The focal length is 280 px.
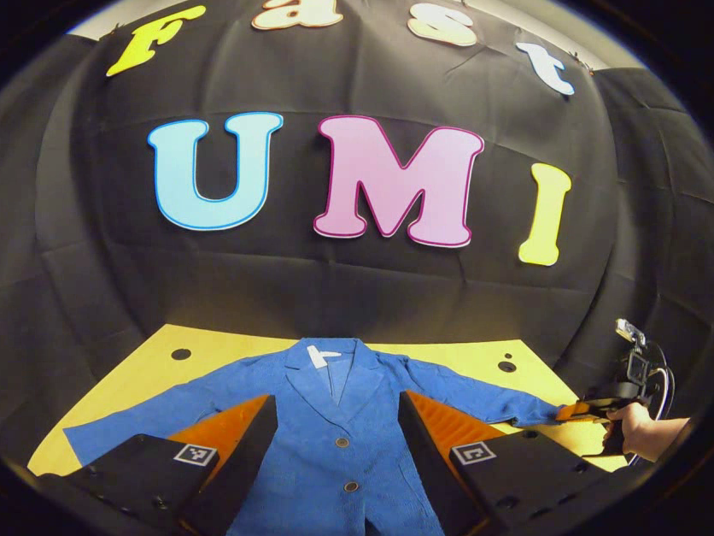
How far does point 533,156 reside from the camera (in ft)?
1.68

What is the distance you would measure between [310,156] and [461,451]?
0.56m

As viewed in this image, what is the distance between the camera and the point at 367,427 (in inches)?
16.29

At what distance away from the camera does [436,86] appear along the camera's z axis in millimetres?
442

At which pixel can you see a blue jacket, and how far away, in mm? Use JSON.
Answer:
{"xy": [327, 444], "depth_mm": 369}

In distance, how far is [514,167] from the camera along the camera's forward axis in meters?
0.52

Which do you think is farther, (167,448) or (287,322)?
(287,322)

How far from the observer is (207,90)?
420 millimetres

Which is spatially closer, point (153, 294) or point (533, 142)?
point (533, 142)

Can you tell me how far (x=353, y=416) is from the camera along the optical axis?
0.44 meters

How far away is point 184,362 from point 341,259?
0.48 meters

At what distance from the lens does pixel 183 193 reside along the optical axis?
20.06 inches

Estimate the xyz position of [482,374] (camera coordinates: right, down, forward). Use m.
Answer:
(0.327, 0.298, 0.594)

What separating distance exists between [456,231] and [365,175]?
0.24m

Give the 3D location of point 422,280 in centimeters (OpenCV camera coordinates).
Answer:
(15.3, 3.3, 62.4)

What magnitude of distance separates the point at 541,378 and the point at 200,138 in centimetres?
107.6

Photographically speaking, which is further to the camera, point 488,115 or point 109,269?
point 109,269

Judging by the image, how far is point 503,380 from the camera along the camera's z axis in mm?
563
